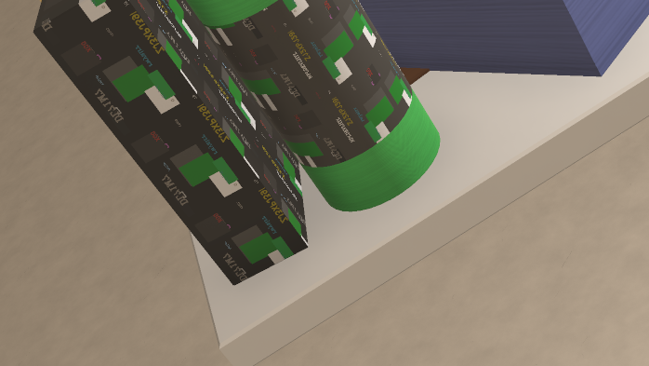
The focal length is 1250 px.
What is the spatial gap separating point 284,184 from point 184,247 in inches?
75.99

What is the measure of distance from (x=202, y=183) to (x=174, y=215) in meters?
2.107

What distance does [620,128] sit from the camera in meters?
0.769

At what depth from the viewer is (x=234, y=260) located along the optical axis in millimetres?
807

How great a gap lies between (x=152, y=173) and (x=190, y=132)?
0.122 ft

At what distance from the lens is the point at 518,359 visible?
6.336 ft

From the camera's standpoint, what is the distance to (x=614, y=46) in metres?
0.784

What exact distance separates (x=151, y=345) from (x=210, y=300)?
1.726 meters

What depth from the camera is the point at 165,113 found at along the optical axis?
74.7 centimetres

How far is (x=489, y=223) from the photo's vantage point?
222.9cm

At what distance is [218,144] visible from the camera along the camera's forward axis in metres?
0.761

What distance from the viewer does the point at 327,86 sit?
2.470 ft

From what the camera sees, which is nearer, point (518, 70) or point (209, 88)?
point (209, 88)

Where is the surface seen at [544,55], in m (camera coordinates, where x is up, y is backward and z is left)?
(0.082, -0.800, -0.141)

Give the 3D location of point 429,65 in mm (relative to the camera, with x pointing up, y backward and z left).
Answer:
(84, -893, -75)
